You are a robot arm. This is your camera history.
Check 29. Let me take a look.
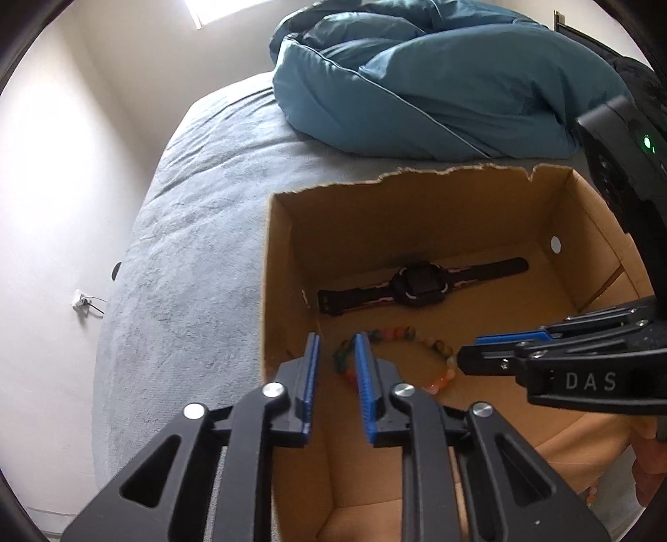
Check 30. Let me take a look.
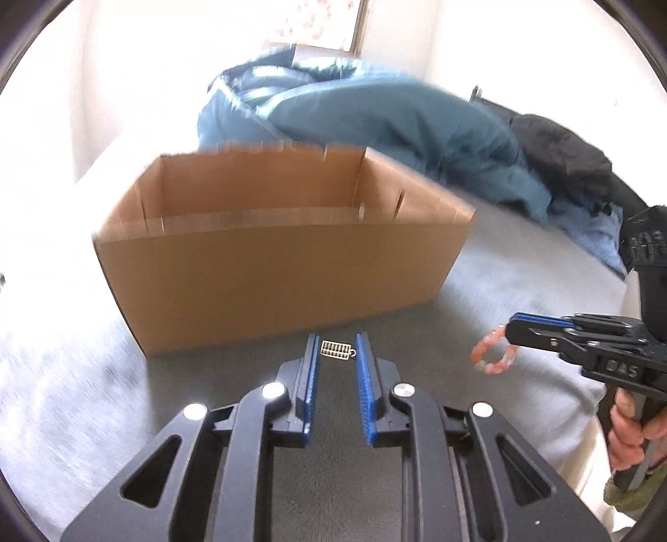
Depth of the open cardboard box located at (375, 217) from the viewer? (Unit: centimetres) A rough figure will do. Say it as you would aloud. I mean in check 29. Twenty centimetres.
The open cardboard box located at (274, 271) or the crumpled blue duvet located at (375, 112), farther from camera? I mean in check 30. The crumpled blue duvet.
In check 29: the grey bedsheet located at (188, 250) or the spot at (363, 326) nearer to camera The spot at (363, 326).
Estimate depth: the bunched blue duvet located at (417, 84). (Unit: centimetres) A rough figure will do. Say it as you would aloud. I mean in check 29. Twenty-eight centimetres.
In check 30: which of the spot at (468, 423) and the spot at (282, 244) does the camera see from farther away The spot at (282, 244).
